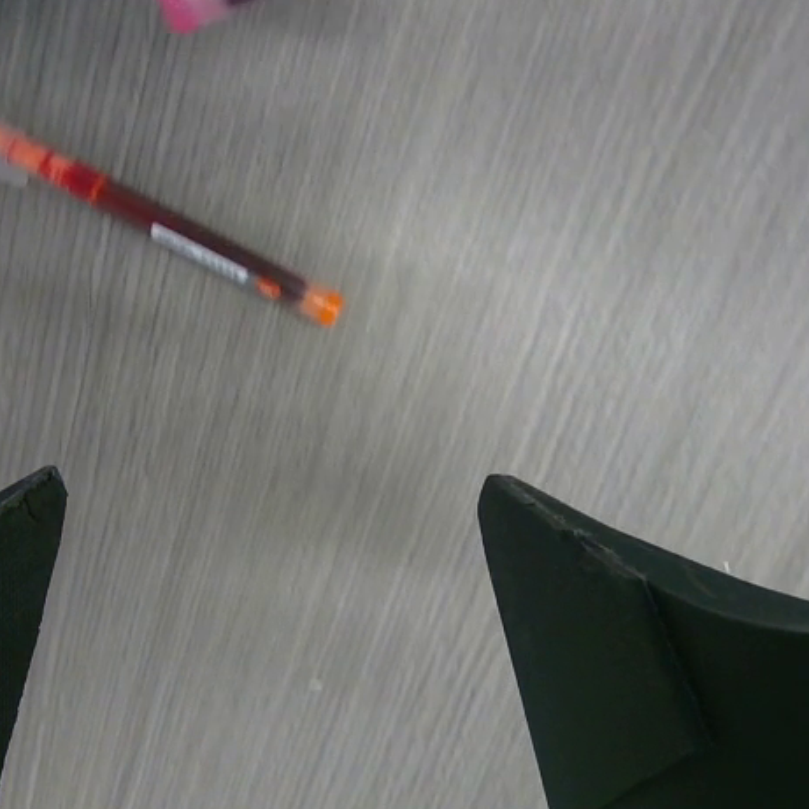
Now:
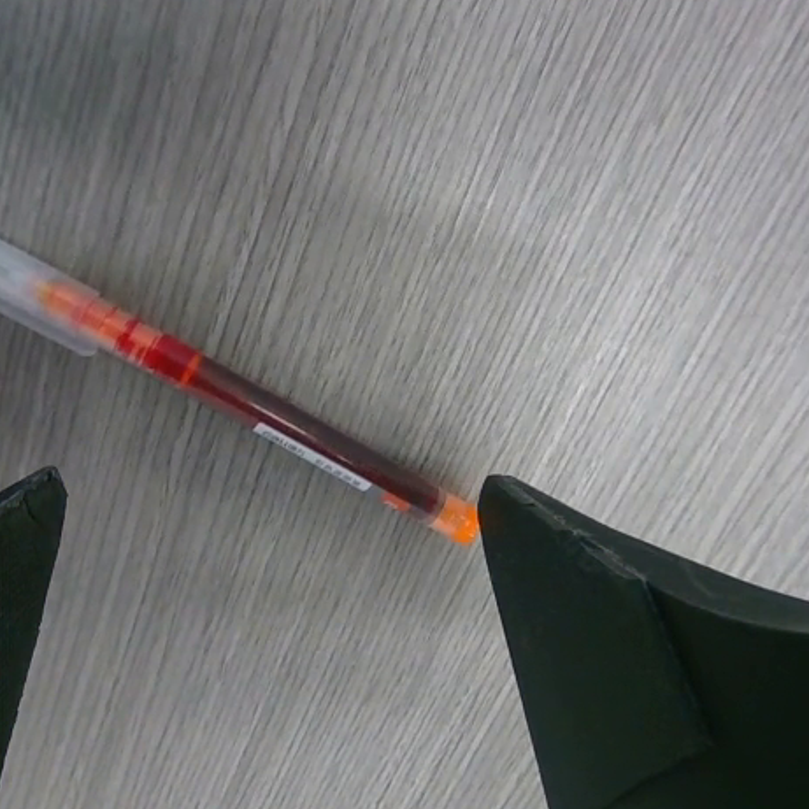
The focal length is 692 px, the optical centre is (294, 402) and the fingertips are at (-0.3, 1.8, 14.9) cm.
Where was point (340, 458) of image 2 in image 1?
[223, 254]
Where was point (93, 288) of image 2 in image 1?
[22, 128]
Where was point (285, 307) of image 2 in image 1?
[171, 139]
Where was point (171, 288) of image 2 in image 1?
[82, 128]
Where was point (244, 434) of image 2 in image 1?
[148, 245]
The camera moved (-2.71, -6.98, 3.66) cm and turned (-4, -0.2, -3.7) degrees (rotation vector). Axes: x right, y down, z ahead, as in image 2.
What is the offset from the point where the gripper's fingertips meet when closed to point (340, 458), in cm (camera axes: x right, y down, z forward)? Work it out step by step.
Match in image 1: (223, 254)
Lens distortion: small
Corrected for the turn = (223, 254) rotated by (4, 0.2, 3.7) degrees = (236, 198)
Parallax in y = 198 - 458 = -260 px
Pixels from centre = 198 - 402 = -204 px
Depth = (focal length * move down - pixels from centre * move ahead) / parallax = (692 * (-6.98) - (-204) * 3.66) / (-260) = (-4830.16 - (-746.64)) / (-260) = -4083.52 / (-260) = 15.7 cm
Right of the camera = (x - centre x) * depth / focal length = (340 - 294) * 15.7 / 692 = 1.0 cm
Down from the camera = (y - centre y) * depth / focal length = (458 - 402) * 15.7 / 692 = 1.3 cm
From the fingertips = (right, down, depth) - fingertips = (1.0, 1.3, 15.7) - (-0.3, 1.8, 14.9) = (1.3, -0.5, 0.8) cm
Would the fingertips close on that exact spot? maybe
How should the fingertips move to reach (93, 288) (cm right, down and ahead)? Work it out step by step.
Match in image 1: (22, 128)
Lens distortion: small
Corrected for the turn = (22, 128) rotated by (4, 0.2, 3.7) degrees = (37, 53)
Parallax in y = 53 - 288 = -235 px
Pixels from centre = 53 - 402 = -349 px
Depth = (focal length * move down - pixels from centre * move ahead) / parallax = (692 * (-6.98) - (-349) * 3.66) / (-235) = (-4830.16 - (-1277.34)) / (-235) = -3552.82 / (-235) = 15.1 cm
Right of the camera = (x - centre x) * depth / focal length = (93 - 294) * 15.1 / 692 = -4.4 cm
Down from the camera = (y - centre y) * depth / focal length = (288 - 402) * 15.1 / 692 = -2.5 cm
From the fingertips = (right, down, depth) - fingertips = (-4.4, -2.5, 15.1) - (-0.3, 1.8, 14.9) = (-4.1, -4.3, 0.2) cm
Would the fingertips close on that exact spot? no
